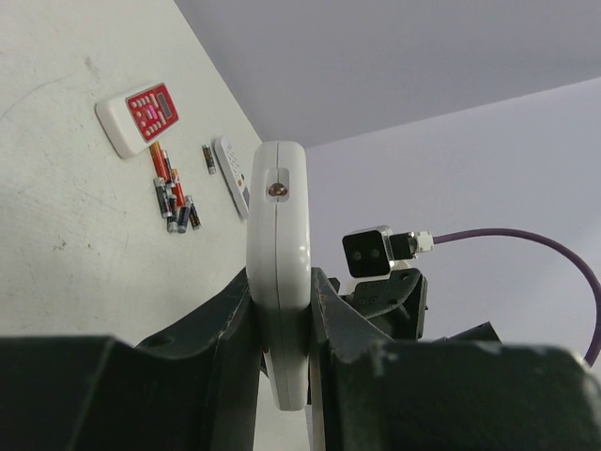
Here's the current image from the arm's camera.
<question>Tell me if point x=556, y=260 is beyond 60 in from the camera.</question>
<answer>no</answer>
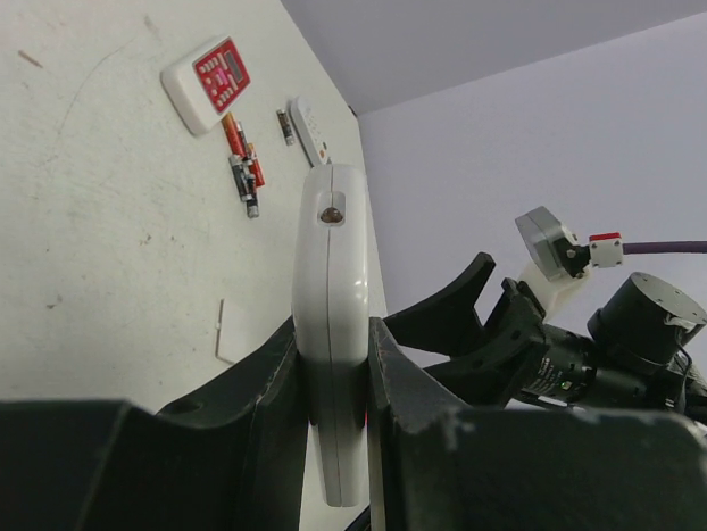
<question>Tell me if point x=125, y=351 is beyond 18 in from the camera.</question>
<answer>no</answer>
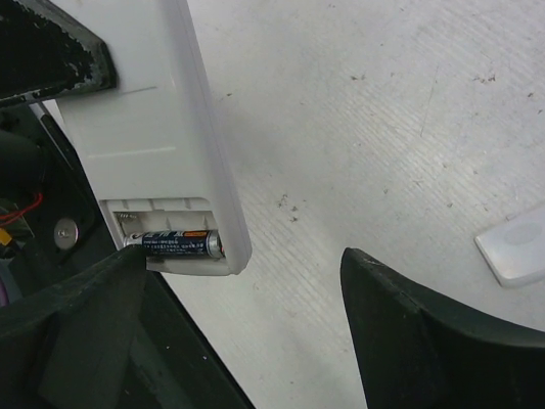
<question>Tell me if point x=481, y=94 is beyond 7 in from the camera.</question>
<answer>yes</answer>
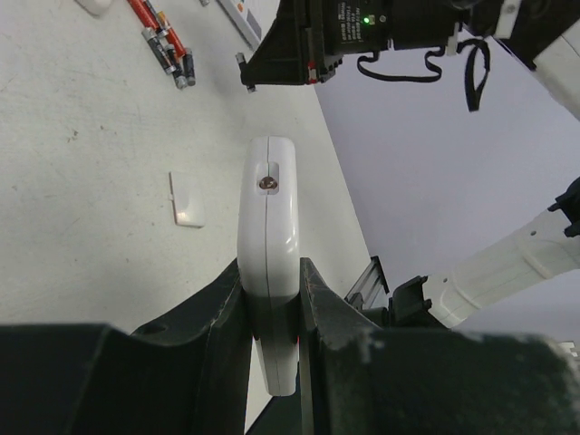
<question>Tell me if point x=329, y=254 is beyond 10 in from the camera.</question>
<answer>yes</answer>
